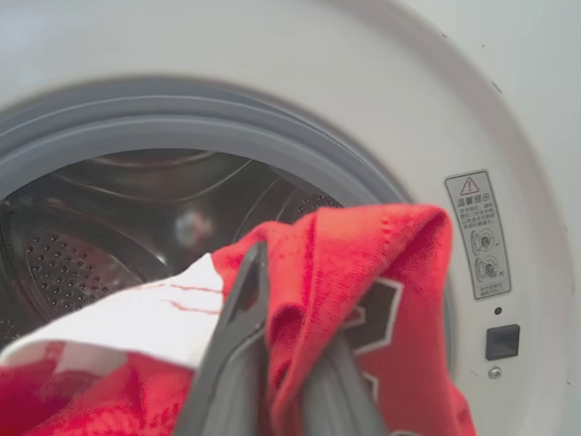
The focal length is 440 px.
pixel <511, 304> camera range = 27 cm.
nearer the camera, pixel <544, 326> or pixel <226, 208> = Pixel <544, 326>.
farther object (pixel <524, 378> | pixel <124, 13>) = Pixel <524, 378>.
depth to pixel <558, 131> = 23 cm.
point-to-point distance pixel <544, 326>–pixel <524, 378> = 4 cm.
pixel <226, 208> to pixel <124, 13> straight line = 34 cm.
